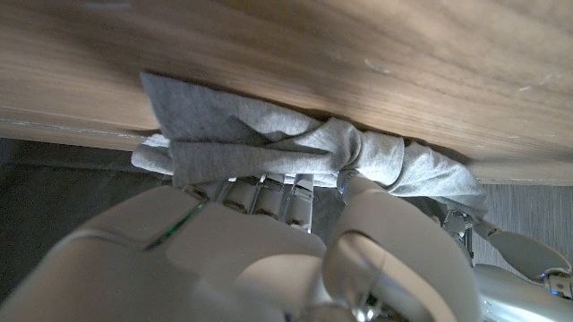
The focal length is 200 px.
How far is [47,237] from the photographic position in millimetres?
427

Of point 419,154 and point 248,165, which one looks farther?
point 419,154

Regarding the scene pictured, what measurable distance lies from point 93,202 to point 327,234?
626 millimetres

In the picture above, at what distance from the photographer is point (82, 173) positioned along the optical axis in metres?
0.45

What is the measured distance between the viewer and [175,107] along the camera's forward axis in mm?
92

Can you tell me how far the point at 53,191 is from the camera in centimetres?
43.4

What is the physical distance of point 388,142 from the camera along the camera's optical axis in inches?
5.32

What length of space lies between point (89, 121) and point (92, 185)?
0.36 m

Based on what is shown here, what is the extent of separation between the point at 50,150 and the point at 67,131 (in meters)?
0.28

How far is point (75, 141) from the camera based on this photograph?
1.252 ft

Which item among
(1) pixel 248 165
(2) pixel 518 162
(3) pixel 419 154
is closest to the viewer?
(1) pixel 248 165

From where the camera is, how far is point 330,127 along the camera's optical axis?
109mm

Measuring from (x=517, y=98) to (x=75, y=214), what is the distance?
683mm

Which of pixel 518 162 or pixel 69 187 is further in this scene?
pixel 69 187

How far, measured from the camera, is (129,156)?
48.0 centimetres

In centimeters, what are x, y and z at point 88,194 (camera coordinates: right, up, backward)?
(-44.5, -6.0, -45.3)

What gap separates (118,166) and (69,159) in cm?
9.3

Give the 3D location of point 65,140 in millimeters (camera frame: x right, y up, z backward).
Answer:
(-418, 45, -382)

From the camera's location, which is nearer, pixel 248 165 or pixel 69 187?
pixel 248 165

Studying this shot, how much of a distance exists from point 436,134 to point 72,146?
663mm

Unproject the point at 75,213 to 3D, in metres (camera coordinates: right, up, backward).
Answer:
(-0.464, -0.098, -0.444)

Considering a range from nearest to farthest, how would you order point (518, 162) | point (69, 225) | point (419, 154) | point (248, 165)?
point (248, 165)
point (419, 154)
point (518, 162)
point (69, 225)

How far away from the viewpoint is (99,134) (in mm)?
275
